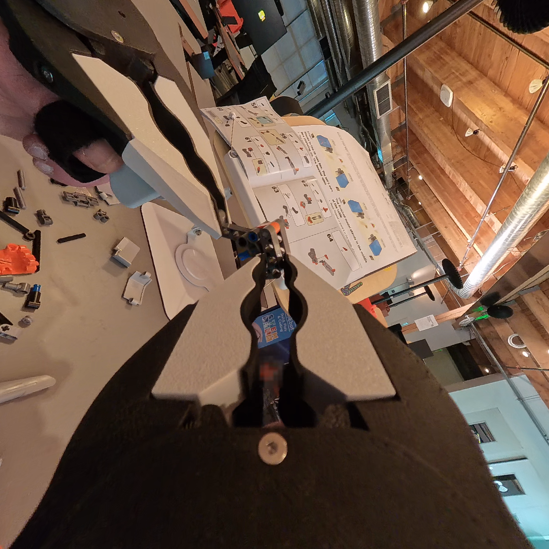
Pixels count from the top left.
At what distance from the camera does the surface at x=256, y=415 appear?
roughly 0.371 metres
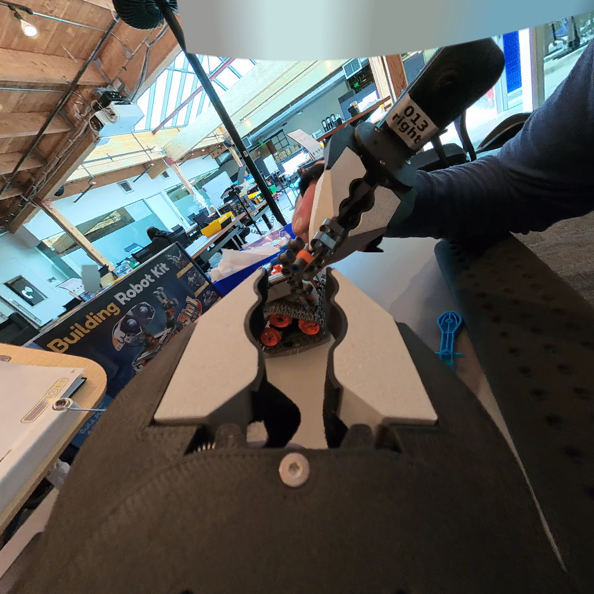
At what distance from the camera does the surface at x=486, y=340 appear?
roughly 0.250 metres
